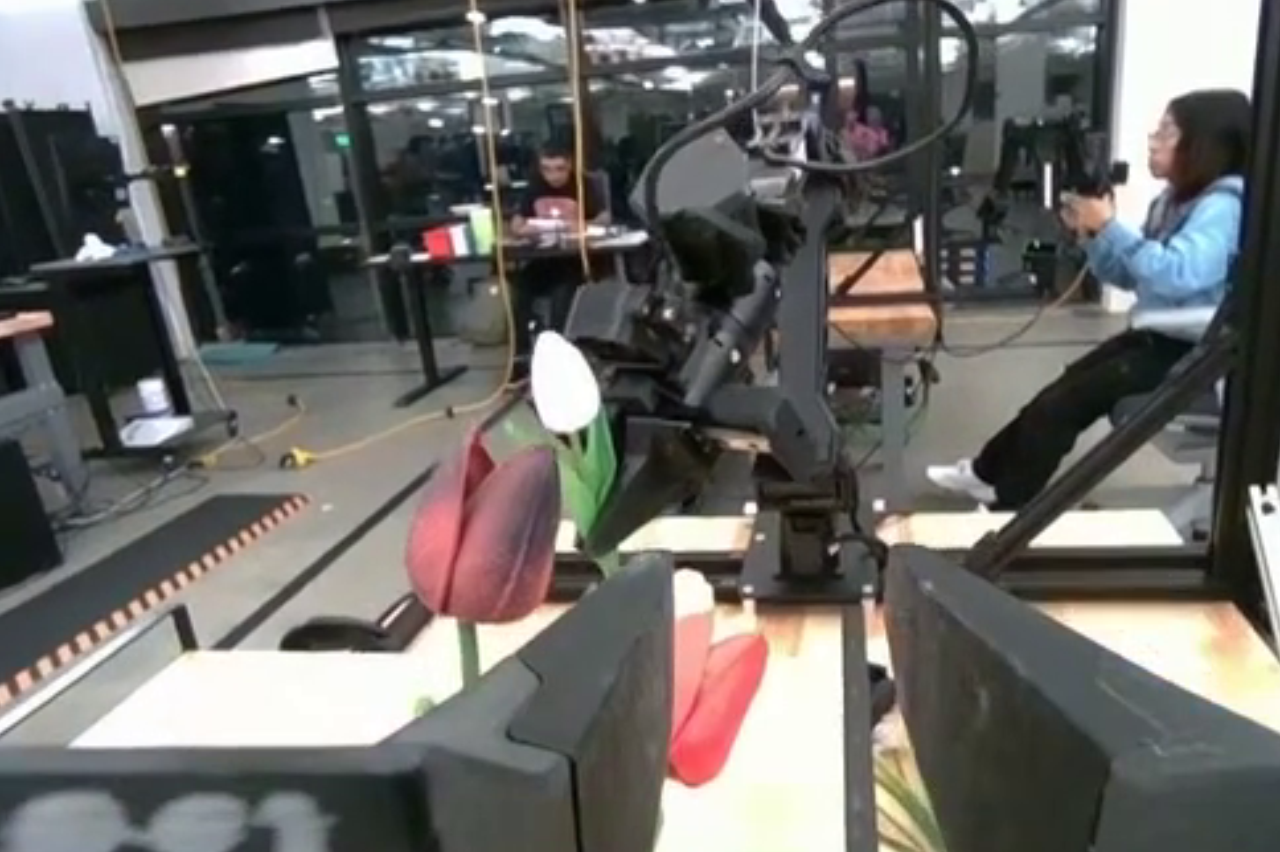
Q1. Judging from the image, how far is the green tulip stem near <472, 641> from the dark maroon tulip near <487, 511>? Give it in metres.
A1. 0.037 metres

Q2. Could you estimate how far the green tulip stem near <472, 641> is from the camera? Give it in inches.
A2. 8.4 inches

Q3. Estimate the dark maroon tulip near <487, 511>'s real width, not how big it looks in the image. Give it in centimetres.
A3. 3.3 centimetres

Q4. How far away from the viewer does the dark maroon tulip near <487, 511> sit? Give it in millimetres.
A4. 200 millimetres

